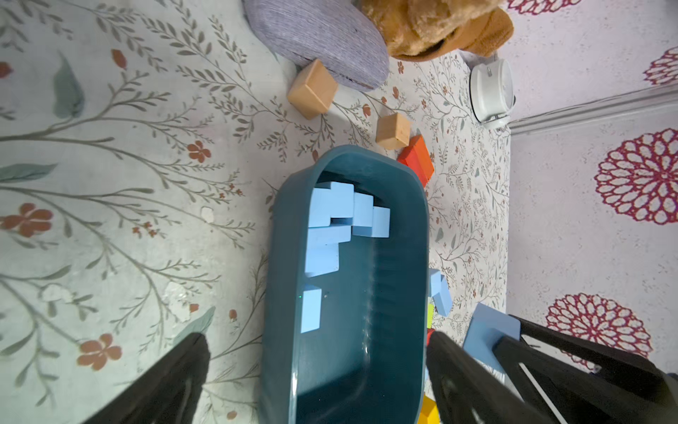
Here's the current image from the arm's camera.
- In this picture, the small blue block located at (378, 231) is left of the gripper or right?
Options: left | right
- right
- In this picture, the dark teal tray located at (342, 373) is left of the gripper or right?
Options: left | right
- right
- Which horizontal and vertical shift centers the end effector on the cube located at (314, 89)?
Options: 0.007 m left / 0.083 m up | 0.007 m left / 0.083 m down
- 0.007 m left / 0.083 m up
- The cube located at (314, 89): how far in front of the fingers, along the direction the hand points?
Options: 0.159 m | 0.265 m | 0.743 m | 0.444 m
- 0.159 m
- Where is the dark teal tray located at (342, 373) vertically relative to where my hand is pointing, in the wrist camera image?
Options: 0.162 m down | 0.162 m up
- 0.162 m down
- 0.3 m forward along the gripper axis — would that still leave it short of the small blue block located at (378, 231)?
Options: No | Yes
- No
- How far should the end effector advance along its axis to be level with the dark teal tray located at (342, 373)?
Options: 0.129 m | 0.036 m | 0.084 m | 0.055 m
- 0.084 m
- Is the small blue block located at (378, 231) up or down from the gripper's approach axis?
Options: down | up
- down
